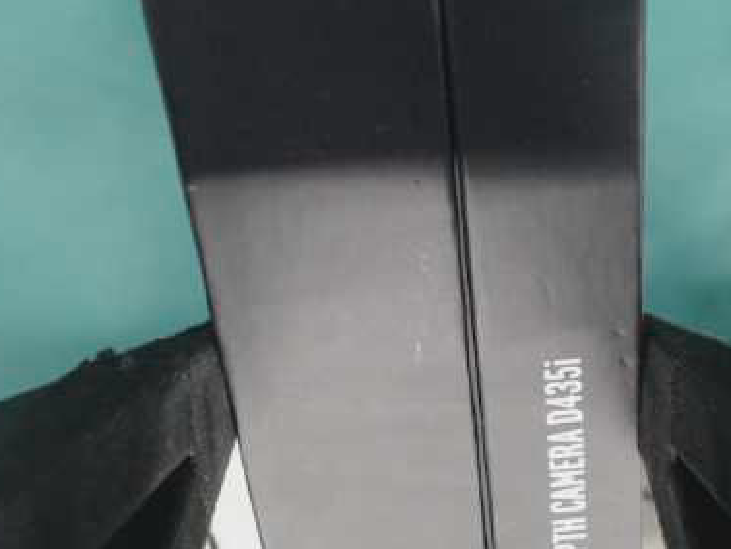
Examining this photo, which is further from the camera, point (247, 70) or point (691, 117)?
point (691, 117)

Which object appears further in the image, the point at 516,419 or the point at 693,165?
the point at 693,165

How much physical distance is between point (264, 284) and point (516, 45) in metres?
0.041

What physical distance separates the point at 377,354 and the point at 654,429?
0.035 meters

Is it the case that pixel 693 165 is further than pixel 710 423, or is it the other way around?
pixel 693 165

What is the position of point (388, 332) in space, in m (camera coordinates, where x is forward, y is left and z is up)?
(0.147, -0.003, -0.007)

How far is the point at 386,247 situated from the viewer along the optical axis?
5.53 inches

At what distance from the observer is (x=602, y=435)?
0.154m

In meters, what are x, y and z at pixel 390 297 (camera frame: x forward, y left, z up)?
(0.144, -0.003, -0.003)

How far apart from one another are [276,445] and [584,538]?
0.043 meters

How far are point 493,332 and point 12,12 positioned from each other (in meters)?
0.364

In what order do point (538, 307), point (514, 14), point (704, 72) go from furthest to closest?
point (704, 72) → point (538, 307) → point (514, 14)

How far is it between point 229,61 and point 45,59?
365 millimetres

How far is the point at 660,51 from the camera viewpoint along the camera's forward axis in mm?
466

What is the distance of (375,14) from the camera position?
4.90 inches

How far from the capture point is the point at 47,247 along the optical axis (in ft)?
1.679

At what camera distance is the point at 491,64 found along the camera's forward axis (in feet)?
0.418

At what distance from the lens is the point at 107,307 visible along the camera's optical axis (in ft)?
1.721

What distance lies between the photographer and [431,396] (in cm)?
15.2

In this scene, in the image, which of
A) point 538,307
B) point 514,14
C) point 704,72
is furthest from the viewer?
point 704,72

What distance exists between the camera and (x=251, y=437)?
156mm

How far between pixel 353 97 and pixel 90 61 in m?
0.362

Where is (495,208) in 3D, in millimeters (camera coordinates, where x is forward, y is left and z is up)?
(137, -14, 7)
